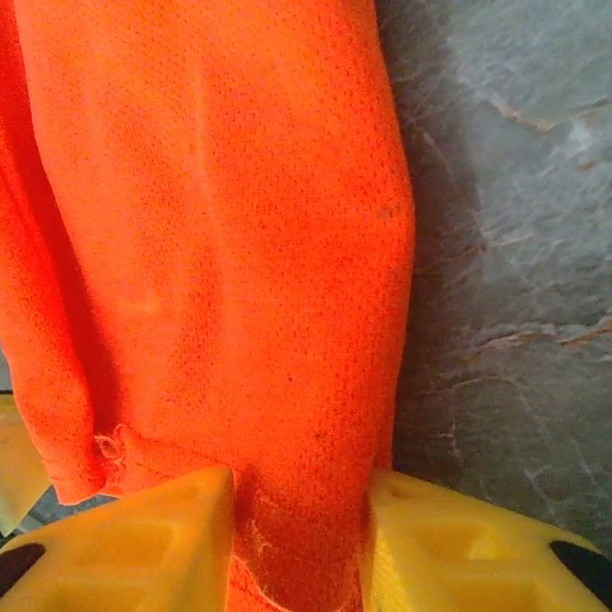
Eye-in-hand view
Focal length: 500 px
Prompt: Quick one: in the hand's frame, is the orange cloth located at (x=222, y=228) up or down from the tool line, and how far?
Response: up: 1.7 inches

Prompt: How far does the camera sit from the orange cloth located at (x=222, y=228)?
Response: about 3.6 inches

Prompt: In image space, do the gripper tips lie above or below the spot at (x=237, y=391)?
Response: below

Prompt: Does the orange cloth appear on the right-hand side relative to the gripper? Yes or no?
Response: no

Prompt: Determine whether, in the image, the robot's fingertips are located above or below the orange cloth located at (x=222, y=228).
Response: below

